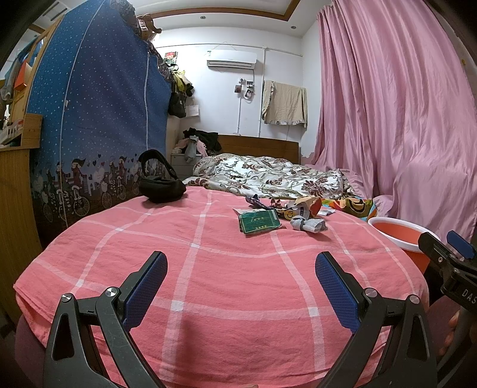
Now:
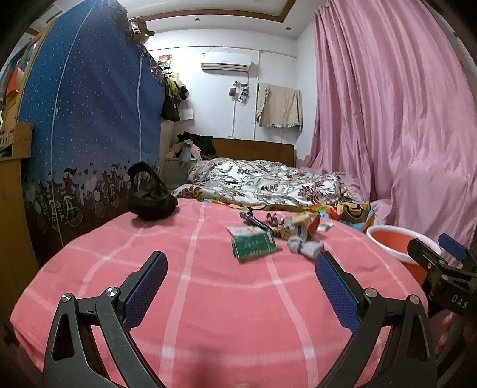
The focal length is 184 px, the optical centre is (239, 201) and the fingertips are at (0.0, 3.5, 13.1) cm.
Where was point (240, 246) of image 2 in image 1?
[247, 221]
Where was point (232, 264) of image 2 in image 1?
[239, 237]
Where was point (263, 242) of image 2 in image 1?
[268, 218]
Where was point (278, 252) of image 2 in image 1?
[282, 229]
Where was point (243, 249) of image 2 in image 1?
[249, 224]
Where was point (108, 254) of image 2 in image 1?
[120, 227]
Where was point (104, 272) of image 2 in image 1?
[117, 240]
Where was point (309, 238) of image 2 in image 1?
[311, 217]
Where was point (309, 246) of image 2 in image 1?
[311, 222]
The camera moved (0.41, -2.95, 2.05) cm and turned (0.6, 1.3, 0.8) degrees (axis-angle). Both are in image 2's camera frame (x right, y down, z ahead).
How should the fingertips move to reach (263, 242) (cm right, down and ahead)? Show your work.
Match in image 1: (268, 218)
Lens distortion: too large to triangulate
Estimated depth ≈ 25.7 cm
Right of the camera ≈ 3.4 cm
Down from the camera ≈ 5.9 cm
Offset = (right, down, depth) − fingertips = (3.4, 5.9, 25.7) − (0.0, 3.5, 13.1) = (3.4, 2.4, 12.6) cm
Between the fingers? no
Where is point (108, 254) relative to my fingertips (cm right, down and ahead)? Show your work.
Match in image 1: (120, 227)
Lens distortion: too large to triangulate
Estimated depth ≈ 18.7 cm
Right of the camera ≈ -17.1 cm
Down from the camera ≈ 7.0 cm
Offset = (right, down, depth) − fingertips = (-17.1, 7.0, 18.7) − (0.0, 3.5, 13.1) = (-17.1, 3.5, 5.6) cm
Between the fingers? no
